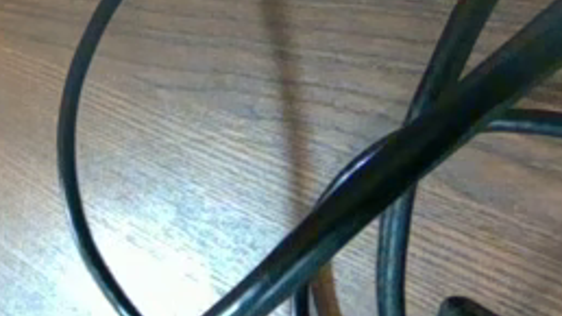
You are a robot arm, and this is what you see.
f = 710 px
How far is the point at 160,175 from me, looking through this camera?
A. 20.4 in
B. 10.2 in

B

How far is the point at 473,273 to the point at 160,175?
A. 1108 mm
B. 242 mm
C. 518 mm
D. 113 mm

D

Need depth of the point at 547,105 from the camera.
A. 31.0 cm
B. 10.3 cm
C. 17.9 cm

C

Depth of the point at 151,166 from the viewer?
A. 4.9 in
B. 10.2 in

B

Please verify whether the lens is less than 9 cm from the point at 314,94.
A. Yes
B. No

B

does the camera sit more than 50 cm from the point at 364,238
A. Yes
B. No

B

